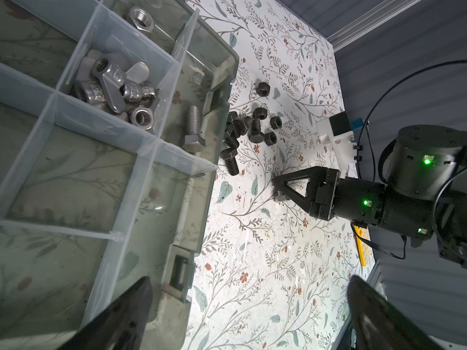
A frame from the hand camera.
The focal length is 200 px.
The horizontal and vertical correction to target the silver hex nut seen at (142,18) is 11.0cm to the left and 13.3cm up.
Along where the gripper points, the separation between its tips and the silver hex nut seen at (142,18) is 19.5cm.
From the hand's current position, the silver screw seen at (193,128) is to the left.
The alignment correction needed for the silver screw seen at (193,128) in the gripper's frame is 6.2cm to the left and 3.1cm up.
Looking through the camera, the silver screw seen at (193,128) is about 22.6cm away.
